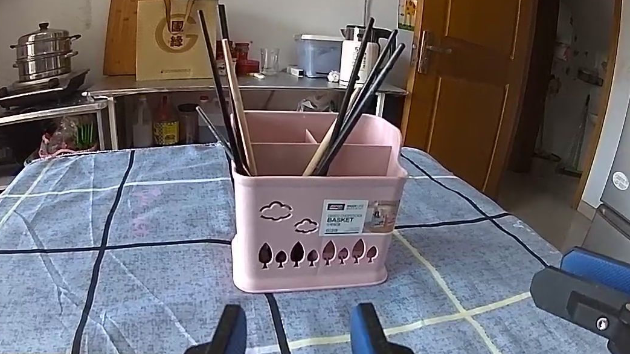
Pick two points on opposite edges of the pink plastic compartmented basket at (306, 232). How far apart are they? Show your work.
True span ≈ 13.8 cm
Edge pixels: (235, 201), (399, 204)
Span in pixels = √((399 − 235)² + (204 − 201)²) = 164 px
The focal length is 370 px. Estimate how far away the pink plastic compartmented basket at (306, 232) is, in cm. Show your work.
Depth = focal length × true span ÷ span in pixels = 370 × 13.8 ÷ 164 = 31.1 cm
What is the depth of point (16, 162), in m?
1.129
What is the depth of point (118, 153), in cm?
58.4
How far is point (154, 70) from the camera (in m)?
1.252
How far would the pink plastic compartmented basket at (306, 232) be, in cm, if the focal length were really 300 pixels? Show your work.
Depth = focal length × true span ÷ span in pixels = 300 × 13.8 ÷ 164 = 25.2 cm
